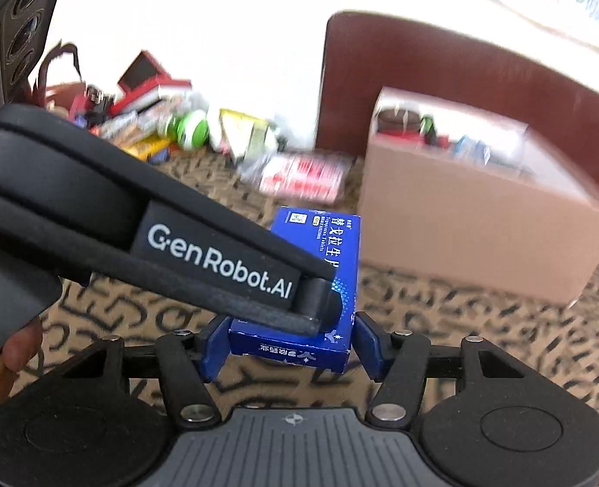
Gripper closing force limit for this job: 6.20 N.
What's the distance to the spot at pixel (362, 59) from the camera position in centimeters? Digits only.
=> 45.3
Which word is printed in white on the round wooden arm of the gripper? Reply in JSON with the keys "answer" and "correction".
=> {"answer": "GenRobot.AI", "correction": "The arm carrying the white lettering is black and straight-edged, not round and wooden."}
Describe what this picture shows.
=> A black gripper holds a small printed carton over a patterned tabletop, with an open box on the right and a pile of assorted items in the background.
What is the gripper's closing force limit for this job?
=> 6.20 N
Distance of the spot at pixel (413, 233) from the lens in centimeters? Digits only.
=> 26.8
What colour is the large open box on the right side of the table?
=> Light brown
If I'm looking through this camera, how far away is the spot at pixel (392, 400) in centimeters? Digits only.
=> 6.3
